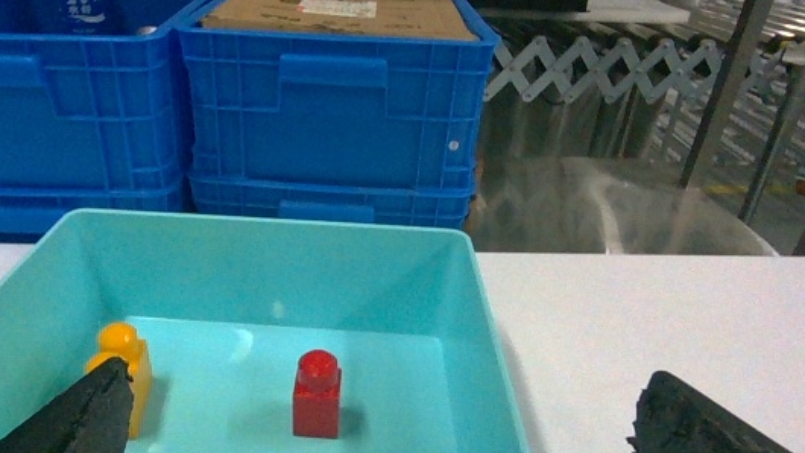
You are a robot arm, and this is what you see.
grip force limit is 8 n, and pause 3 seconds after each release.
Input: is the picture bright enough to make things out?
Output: yes, it's well lit and the main things are easy to see.
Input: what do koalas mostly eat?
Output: koalas mostly eat eucalyptus leaves.
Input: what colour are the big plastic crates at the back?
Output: dark blue
Input: What gripper opening do I need for the red block seen at (319, 394)? Roughly is fine. Tell me briefly.
Output: Looks like 3 cm.
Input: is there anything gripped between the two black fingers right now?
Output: no, the fingers are wide apart with nothing held between them.
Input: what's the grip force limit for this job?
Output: 8 n
